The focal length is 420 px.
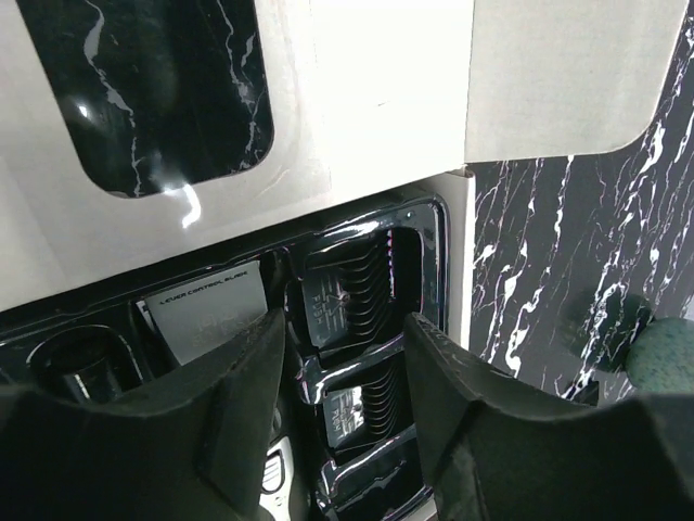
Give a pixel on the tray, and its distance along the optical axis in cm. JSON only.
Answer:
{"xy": [432, 223], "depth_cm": 16.3}

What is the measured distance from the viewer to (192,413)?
0.06m

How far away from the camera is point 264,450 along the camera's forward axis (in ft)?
0.37

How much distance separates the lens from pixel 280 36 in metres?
0.10

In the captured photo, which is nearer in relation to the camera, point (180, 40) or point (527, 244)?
point (180, 40)

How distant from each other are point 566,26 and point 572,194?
23.0 cm

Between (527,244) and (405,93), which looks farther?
(527,244)

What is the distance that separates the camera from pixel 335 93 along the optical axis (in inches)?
4.47

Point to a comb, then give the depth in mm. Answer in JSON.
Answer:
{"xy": [349, 302], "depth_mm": 164}

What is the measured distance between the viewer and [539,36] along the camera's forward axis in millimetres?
116

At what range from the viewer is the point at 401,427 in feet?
0.69

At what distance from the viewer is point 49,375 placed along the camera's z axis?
0.11m

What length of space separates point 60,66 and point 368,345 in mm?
143

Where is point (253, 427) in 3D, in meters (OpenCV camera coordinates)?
(-0.022, 0.038, 0.099)

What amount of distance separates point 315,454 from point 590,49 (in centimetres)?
17.9

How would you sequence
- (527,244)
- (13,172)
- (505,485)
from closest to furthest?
(505,485), (13,172), (527,244)

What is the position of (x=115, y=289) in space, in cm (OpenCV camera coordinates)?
(-6.2, 0.7, 11.1)

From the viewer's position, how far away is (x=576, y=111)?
0.12m
